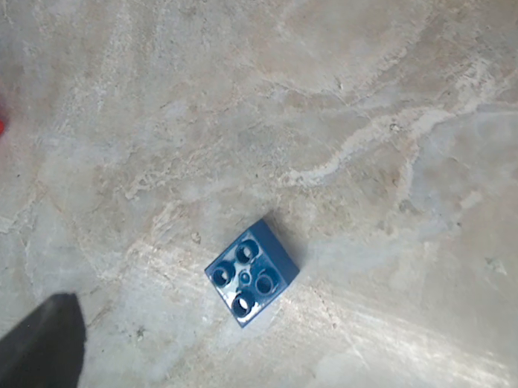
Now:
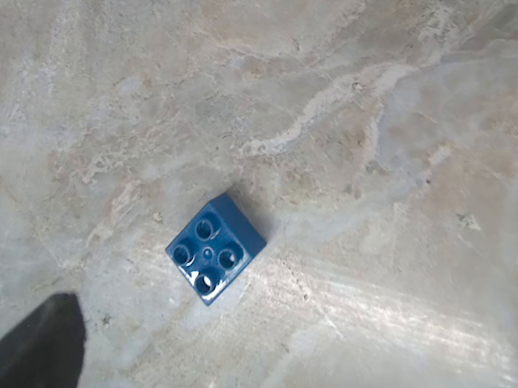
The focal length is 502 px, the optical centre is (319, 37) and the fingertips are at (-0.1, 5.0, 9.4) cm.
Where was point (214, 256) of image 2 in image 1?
[251, 280]
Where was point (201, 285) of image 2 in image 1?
[237, 307]
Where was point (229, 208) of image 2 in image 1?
[266, 234]
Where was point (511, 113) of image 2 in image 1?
out of view
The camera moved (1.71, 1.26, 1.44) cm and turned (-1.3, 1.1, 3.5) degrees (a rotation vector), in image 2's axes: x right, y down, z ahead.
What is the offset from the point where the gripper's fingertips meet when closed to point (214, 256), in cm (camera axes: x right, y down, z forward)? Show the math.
Match in image 1: (251, 280)
Lens distortion: small
With the camera's turn undone = (251, 280) rotated by (1.3, -1.1, -3.5) degrees = (256, 271)
Disparity in x = 256 - 214 = 42 px
Pixels from centre = 256 - 319 = -63 px
Depth = (focal length * move right - pixels from centre * move ahead) / disparity = (502 * 1.71 - (-63) * 1.44) / 42 = (858.42 - (-90.72)) / 42 = 949.14 / 42 = 22.6 cm
Right of the camera ≈ -4.7 cm
Down from the camera ≈ 9.2 cm
From the fingertips = (right, down, depth) - fingertips = (-4.7, 9.2, 22.6) - (-0.1, 5.0, 9.4) = (-4.6, 4.2, 13.2) cm
Between the fingers? no
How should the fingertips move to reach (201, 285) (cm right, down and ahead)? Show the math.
Match in image 1: (237, 307)
Lens distortion: small
With the camera's turn undone = (237, 307) rotated by (1.3, -1.1, -3.5) degrees = (244, 298)
Disparity in x = 244 - 201 = 43 px
Pixels from centre = 244 - 319 = -75 px
Depth = (focal length * move right - pixels from centre * move ahead) / disparity = (502 * 1.71 - (-75) * 1.44) / 43 = (858.42 - (-108)) / 43 = 966.42 / 43 = 22.5 cm
Right of the camera ≈ -5.3 cm
Down from the camera ≈ 10.4 cm
From the fingertips = (right, down, depth) - fingertips = (-5.3, 10.4, 22.5) - (-0.1, 5.0, 9.4) = (-5.2, 5.4, 13.1) cm
Between the fingers? no
